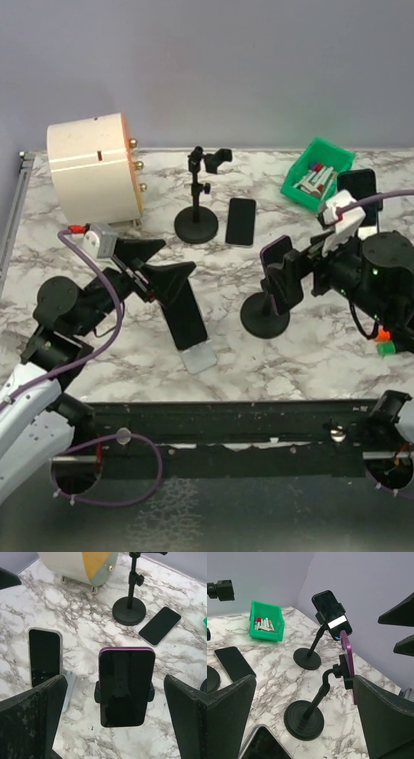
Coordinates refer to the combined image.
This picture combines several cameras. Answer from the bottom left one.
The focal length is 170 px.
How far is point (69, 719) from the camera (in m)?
0.431
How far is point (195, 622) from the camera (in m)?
0.546
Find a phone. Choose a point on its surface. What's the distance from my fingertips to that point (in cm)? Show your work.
Where the fingertips would meet: at (114, 679), depth ≈ 14.9 cm
Phone: at (127, 686), depth ≈ 22.9 cm
Ahead = object depth - fingertip depth = 22.9 - 14.9 = 8.0 cm
Right of the fingertips ≈ 1.4 cm
Down from the fingertips ≈ 2.1 cm
Distance = √(ahead² + right² + down²) = √(8.0² + 1.4² + 2.1²) = 8.4 cm
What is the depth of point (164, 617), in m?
0.544
